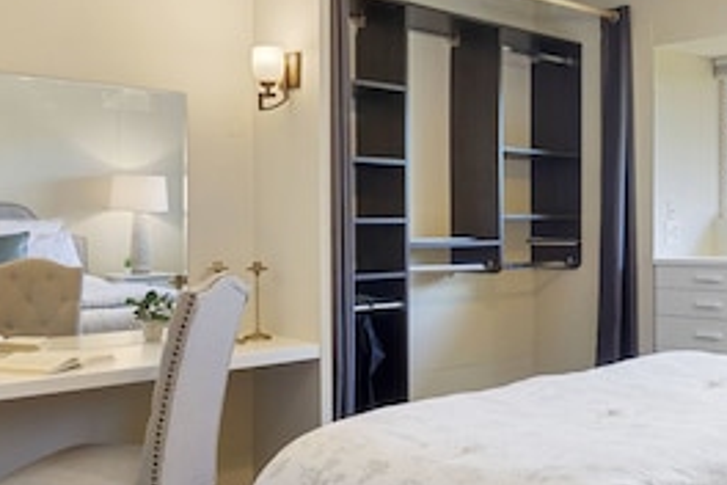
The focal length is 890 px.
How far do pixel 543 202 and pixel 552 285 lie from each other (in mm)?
480

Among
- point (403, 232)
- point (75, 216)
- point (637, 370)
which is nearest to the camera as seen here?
point (637, 370)

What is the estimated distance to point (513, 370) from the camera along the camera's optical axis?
498cm

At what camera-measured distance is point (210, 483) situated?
9.22ft

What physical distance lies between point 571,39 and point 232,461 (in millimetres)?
2834

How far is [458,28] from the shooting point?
446cm

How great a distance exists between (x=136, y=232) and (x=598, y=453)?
7.40 ft

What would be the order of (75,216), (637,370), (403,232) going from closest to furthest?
(637,370) < (75,216) < (403,232)

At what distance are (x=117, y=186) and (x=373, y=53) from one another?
137cm

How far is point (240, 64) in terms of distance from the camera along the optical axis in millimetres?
3633

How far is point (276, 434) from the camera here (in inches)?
140

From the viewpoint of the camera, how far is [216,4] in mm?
3579

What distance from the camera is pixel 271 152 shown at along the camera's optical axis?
11.7 ft

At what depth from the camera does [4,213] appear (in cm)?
311

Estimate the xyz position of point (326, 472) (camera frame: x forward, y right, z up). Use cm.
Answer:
(168, -6, -43)

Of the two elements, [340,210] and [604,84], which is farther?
[604,84]

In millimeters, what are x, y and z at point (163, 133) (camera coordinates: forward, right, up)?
(3438, -714, 402)

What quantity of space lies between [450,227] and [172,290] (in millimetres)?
1688

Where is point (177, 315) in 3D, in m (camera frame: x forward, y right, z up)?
(2.48, -0.48, -0.19)

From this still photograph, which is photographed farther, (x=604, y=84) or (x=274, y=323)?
(x=604, y=84)

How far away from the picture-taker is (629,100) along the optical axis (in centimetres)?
447

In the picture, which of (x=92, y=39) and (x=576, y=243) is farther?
(x=576, y=243)

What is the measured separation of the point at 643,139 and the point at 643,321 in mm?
937
